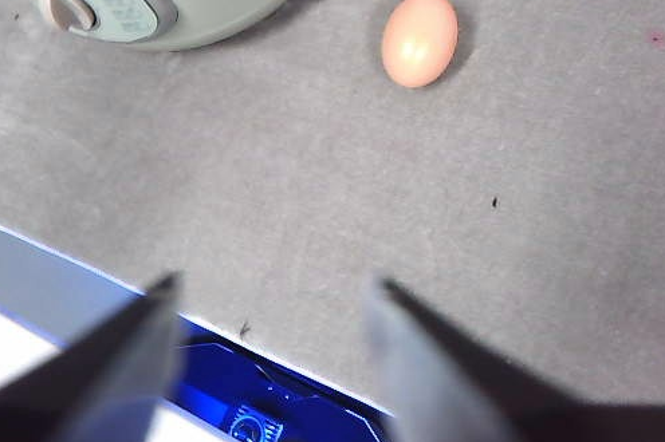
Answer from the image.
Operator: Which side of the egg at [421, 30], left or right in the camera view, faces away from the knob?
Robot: right
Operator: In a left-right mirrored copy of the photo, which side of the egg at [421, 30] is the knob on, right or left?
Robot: right
